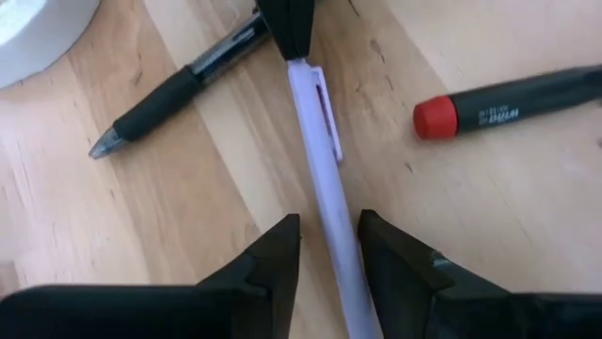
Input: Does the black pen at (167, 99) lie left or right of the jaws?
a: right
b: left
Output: b
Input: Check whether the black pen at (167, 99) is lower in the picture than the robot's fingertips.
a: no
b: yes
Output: a
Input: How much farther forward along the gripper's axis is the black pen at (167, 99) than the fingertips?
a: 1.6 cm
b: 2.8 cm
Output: a
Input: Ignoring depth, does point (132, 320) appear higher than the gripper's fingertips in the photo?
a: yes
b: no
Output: b
